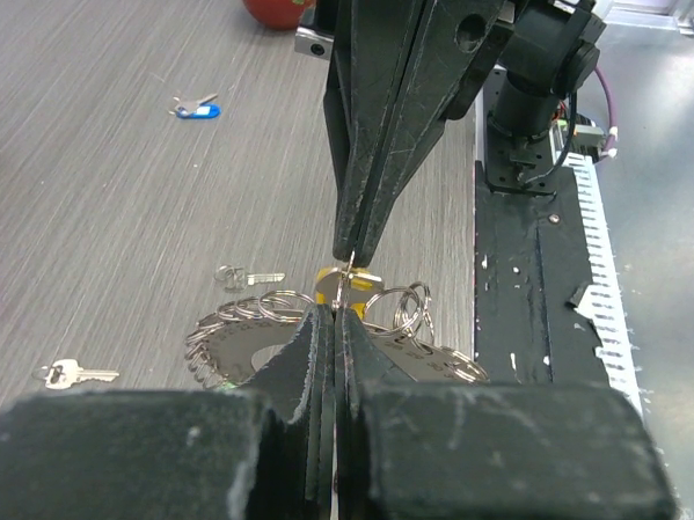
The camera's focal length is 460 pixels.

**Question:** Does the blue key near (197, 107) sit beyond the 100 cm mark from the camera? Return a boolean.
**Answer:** False

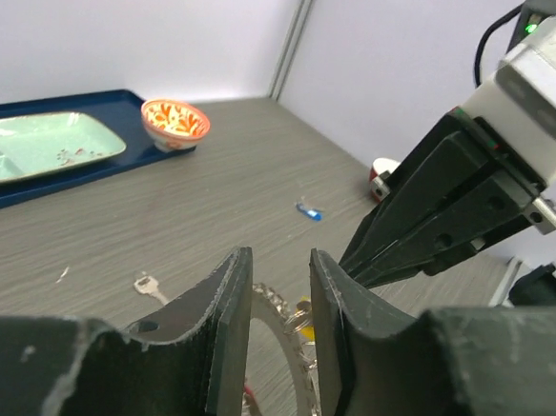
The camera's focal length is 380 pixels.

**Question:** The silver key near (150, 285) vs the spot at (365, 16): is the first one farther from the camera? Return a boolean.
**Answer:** False

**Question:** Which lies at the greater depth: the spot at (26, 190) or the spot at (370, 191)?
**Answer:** The spot at (370, 191).

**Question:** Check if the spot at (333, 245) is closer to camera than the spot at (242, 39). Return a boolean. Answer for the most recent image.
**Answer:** True

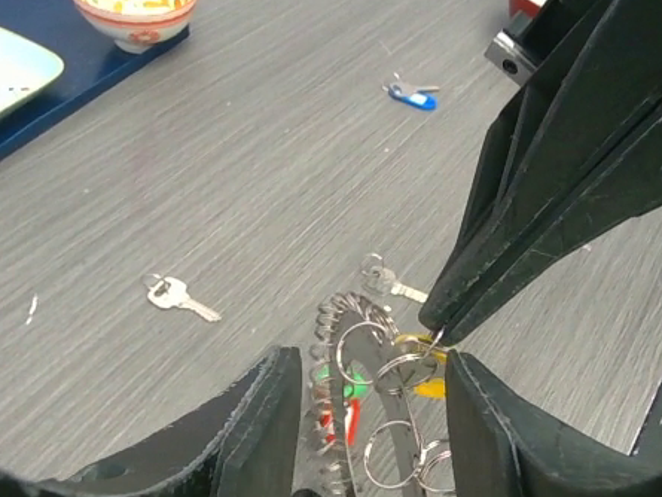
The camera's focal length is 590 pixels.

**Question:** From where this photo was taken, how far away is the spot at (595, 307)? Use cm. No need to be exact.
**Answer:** 43 cm.

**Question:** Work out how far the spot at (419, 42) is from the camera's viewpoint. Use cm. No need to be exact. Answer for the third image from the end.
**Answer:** 13 cm.

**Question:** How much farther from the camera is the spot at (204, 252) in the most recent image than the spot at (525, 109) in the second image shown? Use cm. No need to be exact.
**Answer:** 29 cm.

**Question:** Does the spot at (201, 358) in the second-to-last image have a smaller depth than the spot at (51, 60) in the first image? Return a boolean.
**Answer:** True

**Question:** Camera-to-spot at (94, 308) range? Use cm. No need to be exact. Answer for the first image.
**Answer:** 38 cm.

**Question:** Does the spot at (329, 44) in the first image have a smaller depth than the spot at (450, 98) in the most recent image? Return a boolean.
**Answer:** True

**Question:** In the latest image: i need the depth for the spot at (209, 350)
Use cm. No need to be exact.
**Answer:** 39 cm.

